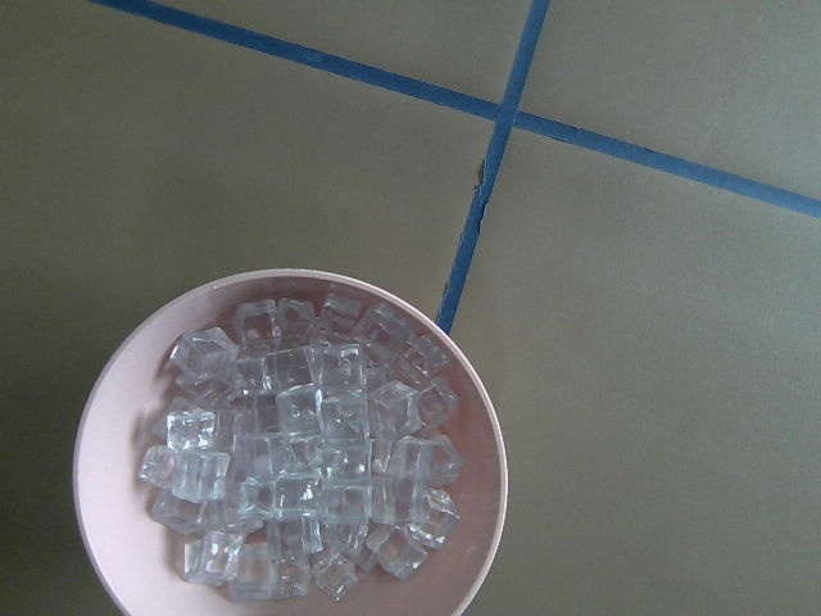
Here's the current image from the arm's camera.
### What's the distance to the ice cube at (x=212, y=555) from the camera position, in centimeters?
32.3 centimeters

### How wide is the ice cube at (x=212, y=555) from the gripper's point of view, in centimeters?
2.8 centimeters

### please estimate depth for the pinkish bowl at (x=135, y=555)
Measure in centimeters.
30.2 centimeters

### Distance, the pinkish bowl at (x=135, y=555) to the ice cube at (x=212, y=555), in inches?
1.6 inches

